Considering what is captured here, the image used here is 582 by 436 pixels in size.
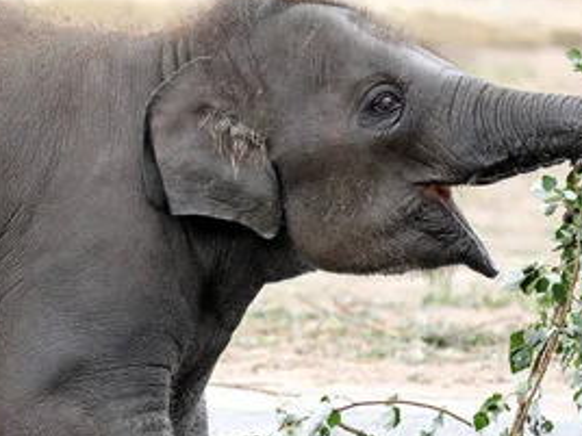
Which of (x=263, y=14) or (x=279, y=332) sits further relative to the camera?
(x=279, y=332)

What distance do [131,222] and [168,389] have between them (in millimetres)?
500

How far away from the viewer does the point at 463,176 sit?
1319cm

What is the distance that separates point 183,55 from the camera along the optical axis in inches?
544

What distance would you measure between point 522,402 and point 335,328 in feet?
25.2

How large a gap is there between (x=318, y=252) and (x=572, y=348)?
756 millimetres

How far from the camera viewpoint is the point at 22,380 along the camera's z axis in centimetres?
1295

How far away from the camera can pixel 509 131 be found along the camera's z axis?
13.0 m

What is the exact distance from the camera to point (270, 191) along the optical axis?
13372 millimetres

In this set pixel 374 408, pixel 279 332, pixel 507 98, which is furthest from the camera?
pixel 279 332

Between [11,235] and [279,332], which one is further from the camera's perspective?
[279,332]

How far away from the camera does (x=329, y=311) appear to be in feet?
72.0

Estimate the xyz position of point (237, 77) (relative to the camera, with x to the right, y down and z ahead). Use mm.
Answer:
(-150, -398, 13582)

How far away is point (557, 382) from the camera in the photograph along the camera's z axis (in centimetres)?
1886

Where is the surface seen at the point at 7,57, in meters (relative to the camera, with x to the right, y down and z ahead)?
(-0.81, -0.46, 13.70)

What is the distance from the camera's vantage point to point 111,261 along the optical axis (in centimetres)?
1312

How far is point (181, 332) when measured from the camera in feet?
44.1

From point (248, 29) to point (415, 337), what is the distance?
6914 mm

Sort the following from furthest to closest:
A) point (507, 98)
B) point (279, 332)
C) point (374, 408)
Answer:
point (279, 332), point (374, 408), point (507, 98)

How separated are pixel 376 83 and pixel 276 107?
29cm

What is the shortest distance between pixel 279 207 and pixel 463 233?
532mm

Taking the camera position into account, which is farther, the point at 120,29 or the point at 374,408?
the point at 374,408

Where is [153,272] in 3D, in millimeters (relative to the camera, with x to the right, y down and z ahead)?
(-378, 149, 13213)
